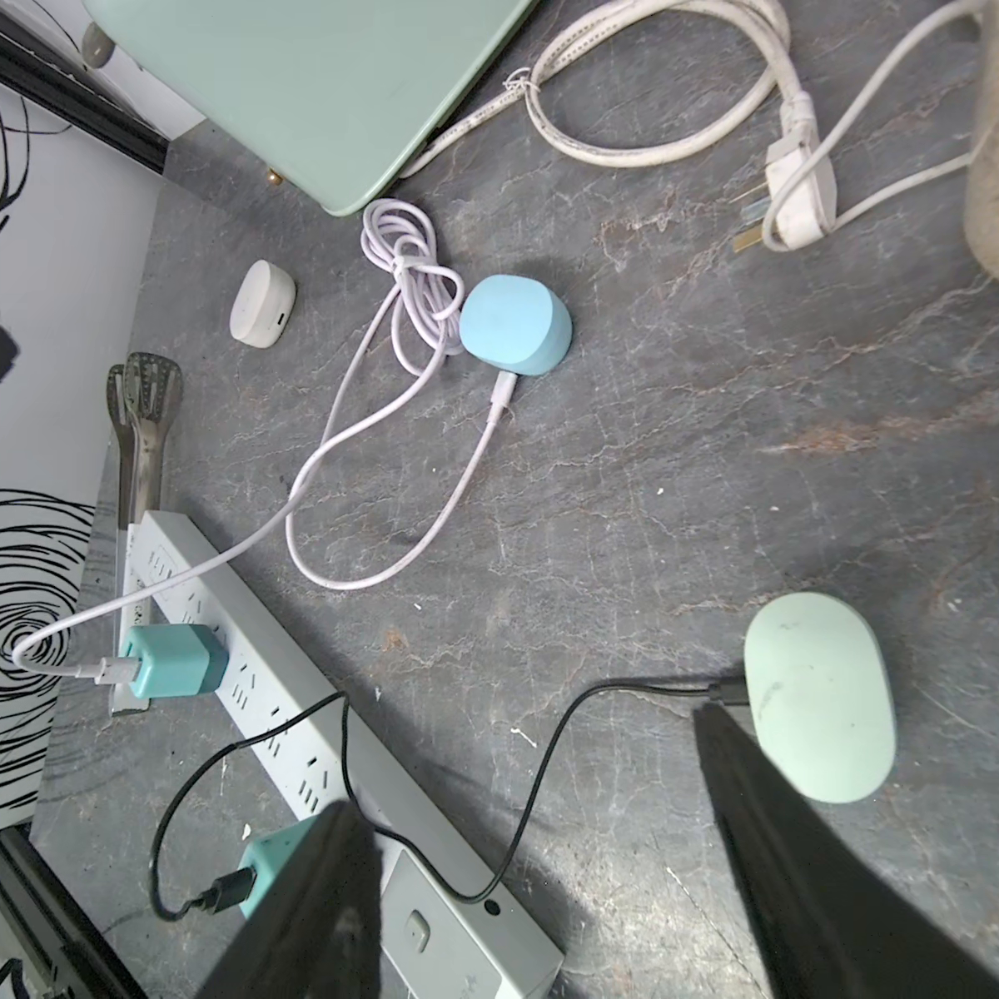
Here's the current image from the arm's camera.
A grasp on the pale green earbud case requires a jaw opening of about 4 cm.
The estimated depth of the pale green earbud case from the camera is 19 cm.
From the pale green earbud case located at x=821, y=697 to the power strip located at x=267, y=680 it is 29 cm.
